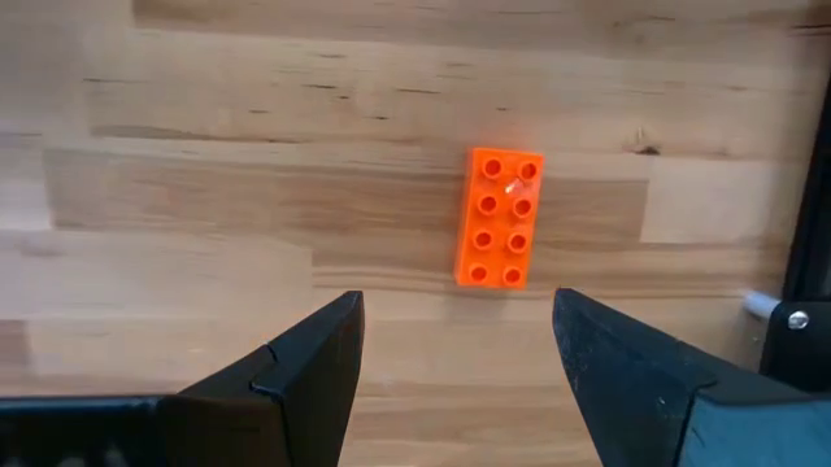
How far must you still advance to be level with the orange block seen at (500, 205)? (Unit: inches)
It's 3.4in.

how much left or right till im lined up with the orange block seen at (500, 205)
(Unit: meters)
0.024m to the right, roughly.

